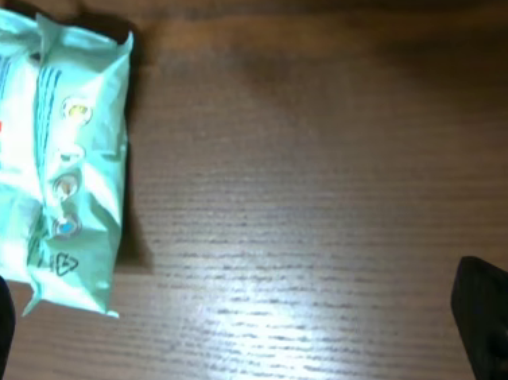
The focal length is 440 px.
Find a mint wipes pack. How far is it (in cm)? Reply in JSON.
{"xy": [50, 167], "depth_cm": 17.9}
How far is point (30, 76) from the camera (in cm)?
17.7
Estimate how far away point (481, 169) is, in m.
0.16
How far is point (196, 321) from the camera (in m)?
0.20
